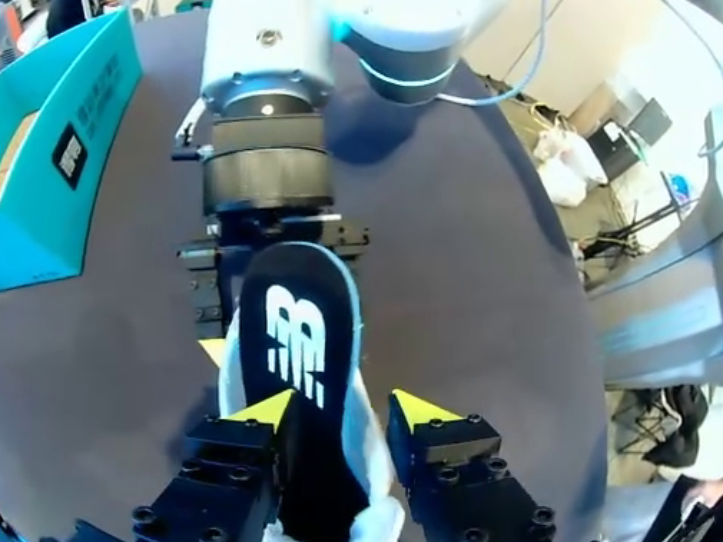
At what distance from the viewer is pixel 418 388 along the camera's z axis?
0.869 feet

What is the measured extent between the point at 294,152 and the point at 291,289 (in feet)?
0.197

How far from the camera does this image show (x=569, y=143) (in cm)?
160.6

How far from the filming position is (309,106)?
0.586ft

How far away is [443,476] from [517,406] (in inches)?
11.17

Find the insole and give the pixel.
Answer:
[298,342]

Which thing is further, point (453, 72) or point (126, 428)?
point (453, 72)

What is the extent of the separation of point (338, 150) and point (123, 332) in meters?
0.304

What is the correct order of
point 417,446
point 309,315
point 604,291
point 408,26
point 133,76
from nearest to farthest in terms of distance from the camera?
point 417,446 → point 309,315 → point 408,26 → point 133,76 → point 604,291

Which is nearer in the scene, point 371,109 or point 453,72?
point 371,109

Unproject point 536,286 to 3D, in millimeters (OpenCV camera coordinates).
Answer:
(226, 19, 346)

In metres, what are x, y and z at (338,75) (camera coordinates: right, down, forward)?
(-0.031, -0.304, 0.398)

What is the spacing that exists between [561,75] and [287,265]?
2854 mm

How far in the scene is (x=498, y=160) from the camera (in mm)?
414

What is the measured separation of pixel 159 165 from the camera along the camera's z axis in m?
0.276

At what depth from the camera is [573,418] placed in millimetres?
296

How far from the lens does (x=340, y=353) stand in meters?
0.112

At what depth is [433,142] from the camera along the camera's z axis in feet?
1.269
